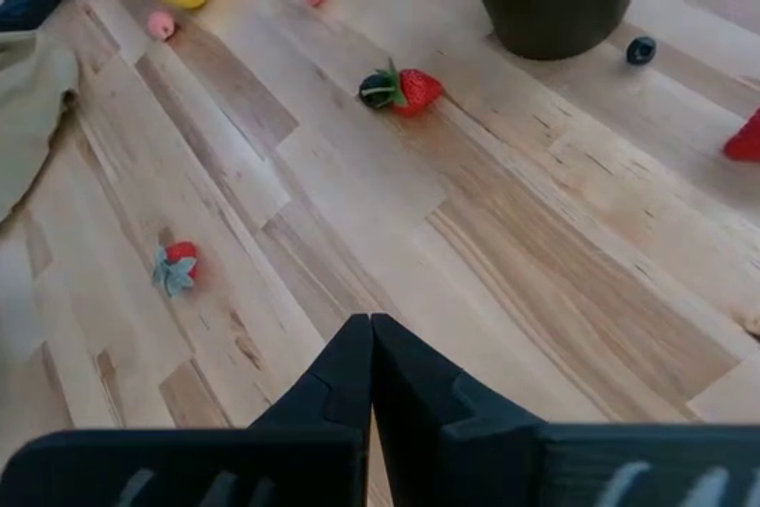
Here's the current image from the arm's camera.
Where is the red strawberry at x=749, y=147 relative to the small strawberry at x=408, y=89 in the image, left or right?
Right
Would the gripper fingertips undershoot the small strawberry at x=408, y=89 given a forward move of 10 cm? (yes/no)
Yes
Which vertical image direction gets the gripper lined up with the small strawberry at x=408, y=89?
Up
